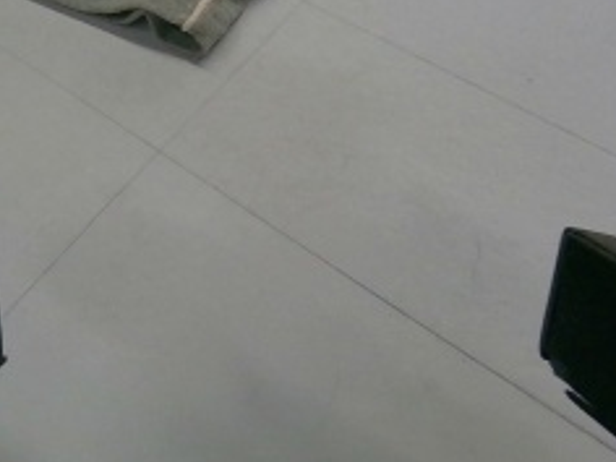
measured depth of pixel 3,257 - 6.9 inches.
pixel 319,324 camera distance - 6.9 inches.
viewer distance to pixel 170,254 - 7.1 inches.
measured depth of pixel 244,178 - 7.7 inches.
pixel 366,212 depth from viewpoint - 7.7 inches.
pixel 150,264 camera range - 7.1 inches.
